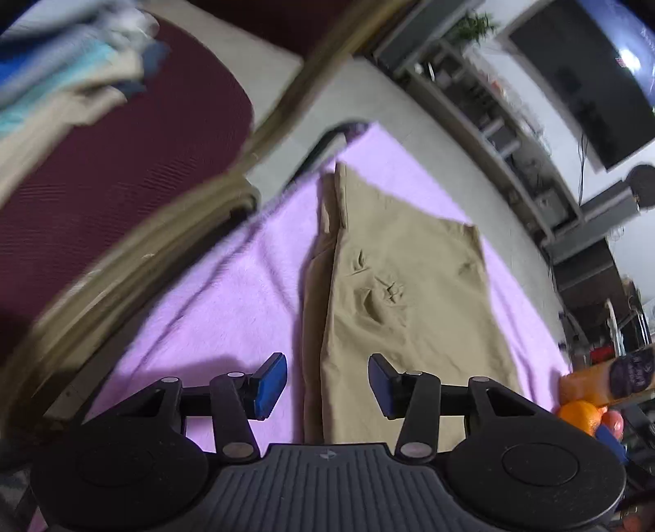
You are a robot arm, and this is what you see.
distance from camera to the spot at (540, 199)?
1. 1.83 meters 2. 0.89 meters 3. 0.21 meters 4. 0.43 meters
1
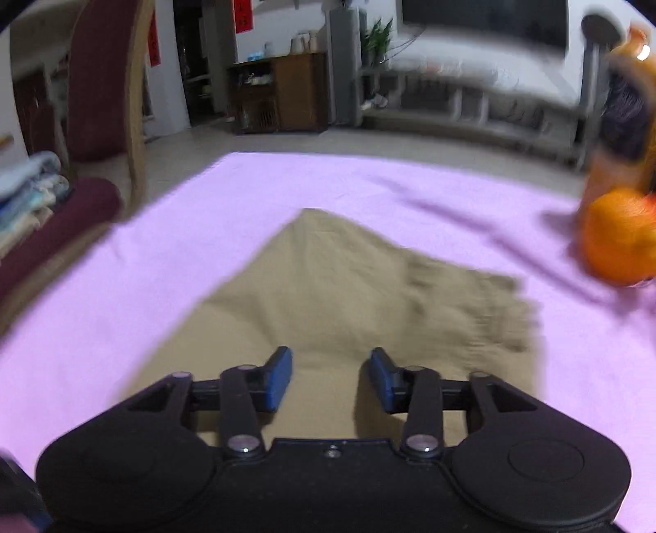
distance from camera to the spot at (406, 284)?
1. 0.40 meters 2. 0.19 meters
2
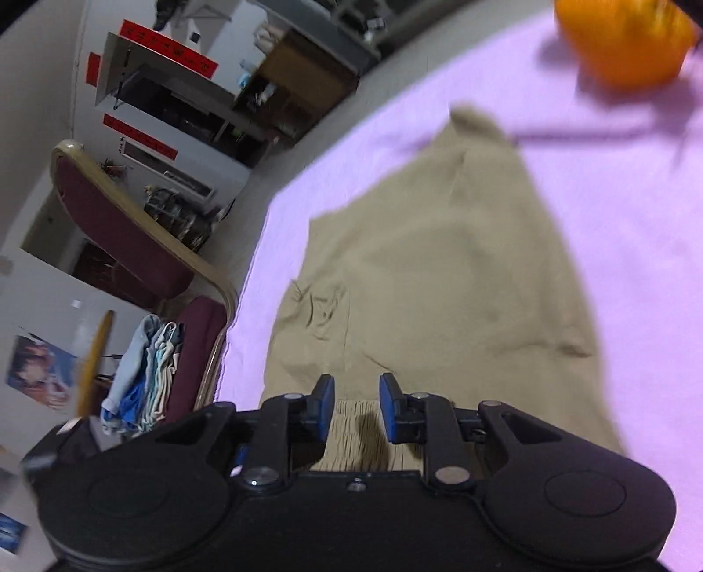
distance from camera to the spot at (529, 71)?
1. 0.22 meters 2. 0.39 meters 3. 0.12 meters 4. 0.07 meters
1
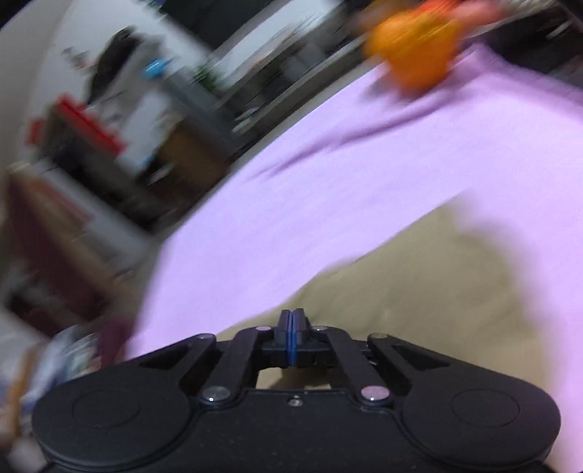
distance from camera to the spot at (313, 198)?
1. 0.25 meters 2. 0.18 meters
1
